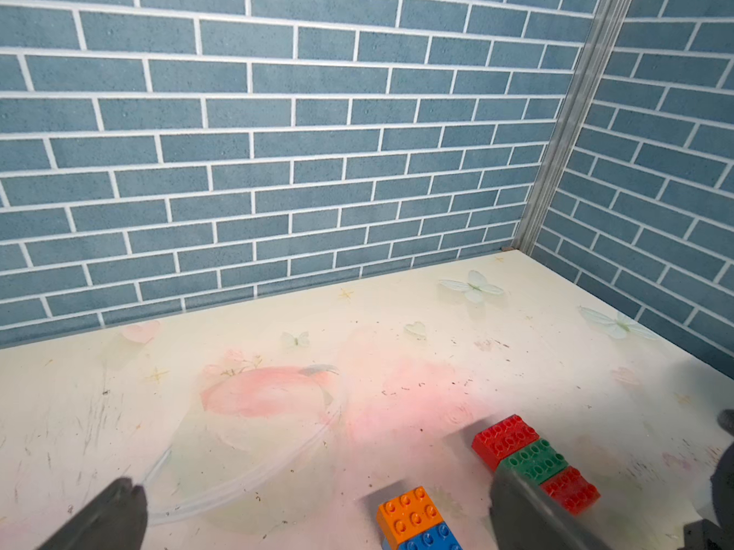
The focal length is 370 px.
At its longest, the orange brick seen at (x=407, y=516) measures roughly 51 millimetres.
